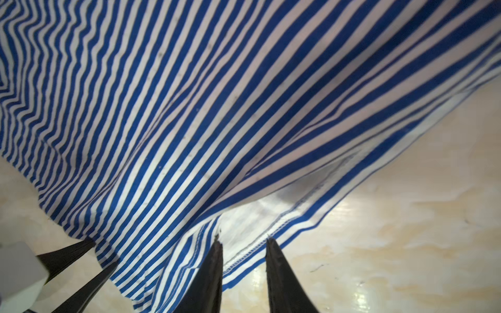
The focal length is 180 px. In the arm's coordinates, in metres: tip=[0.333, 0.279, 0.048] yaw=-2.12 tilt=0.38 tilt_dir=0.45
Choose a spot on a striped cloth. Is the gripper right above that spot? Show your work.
Striped cloth: pixel (176, 108)
Where the gripper would land: (262, 212)
Offset right in the picture ≈ -0.066 m
Offset up in the picture ≈ 0.069 m
Picture right, in the arm's axes = (cos(yaw), sin(yaw)) = (cos(-2.12), sin(-2.12)) = (-0.522, -0.853)
Picture up, in the arm's axes = (-sin(yaw), cos(yaw)) = (0.853, -0.522)
Move = offset right × picture right + offset up × picture up = -0.066 × (-0.522, -0.853) + 0.069 × (0.853, -0.522) = (0.093, 0.020) m
Goal = tip + move = (0.333, 0.279) + (0.093, 0.020) = (0.426, 0.299) m
Length of the move = √(0.093² + 0.020²) = 0.095 m
Lined up (within 0.02 m)? 0.095 ≥ 0.02, so no
